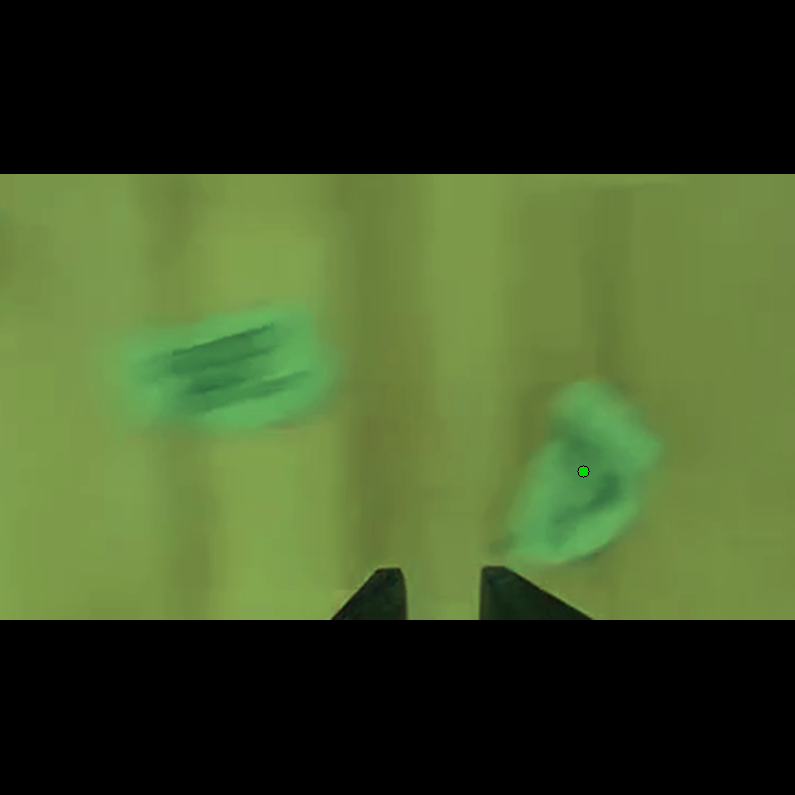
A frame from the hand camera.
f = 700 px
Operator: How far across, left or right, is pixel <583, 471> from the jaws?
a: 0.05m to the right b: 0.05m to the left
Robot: a
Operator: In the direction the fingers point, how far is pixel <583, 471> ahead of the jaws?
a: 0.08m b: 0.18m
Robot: a
